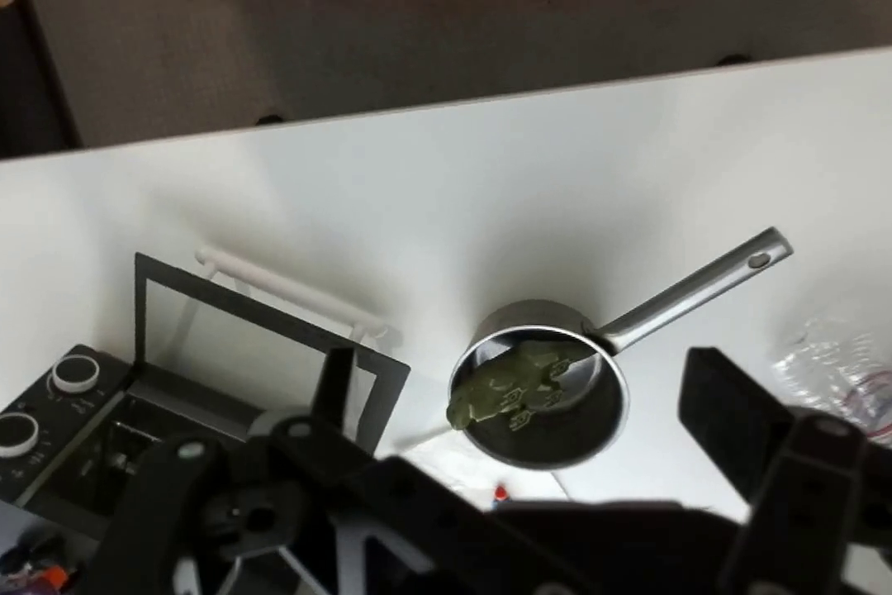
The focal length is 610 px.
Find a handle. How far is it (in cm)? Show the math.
Pixel: (766, 249)
Edge pixels: (603, 344), (785, 238)
Apparent size = √((785 - 603)² + (344 - 238)²) = 211 px
Actual size ≈ 15.0 cm
Distance = focal length × actual size / apparent size = 610 × 15.0 / 211 = 43.4 cm
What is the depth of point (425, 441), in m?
0.680
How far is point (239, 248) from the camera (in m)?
0.620
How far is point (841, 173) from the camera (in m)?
0.473
